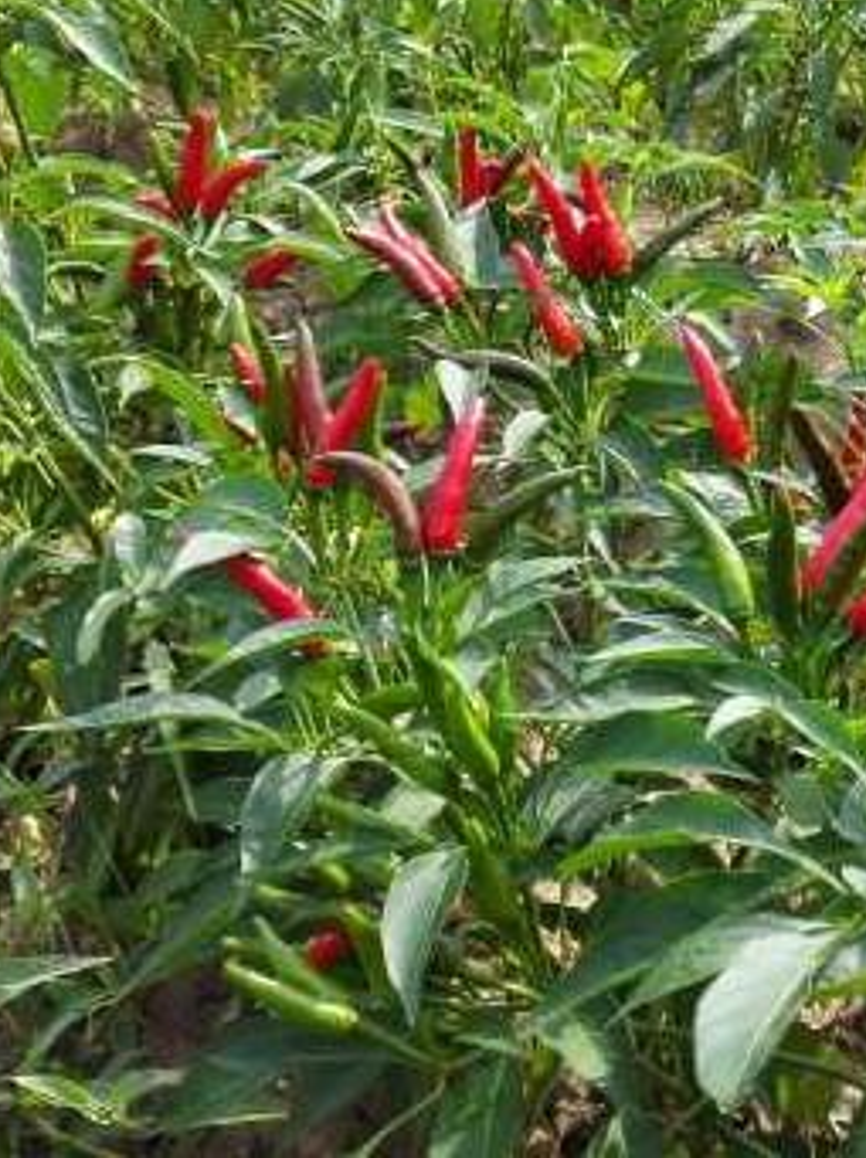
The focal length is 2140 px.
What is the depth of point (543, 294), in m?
2.05
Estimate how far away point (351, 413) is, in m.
1.81
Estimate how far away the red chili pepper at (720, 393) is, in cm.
193.2
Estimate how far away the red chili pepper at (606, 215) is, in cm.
212.9
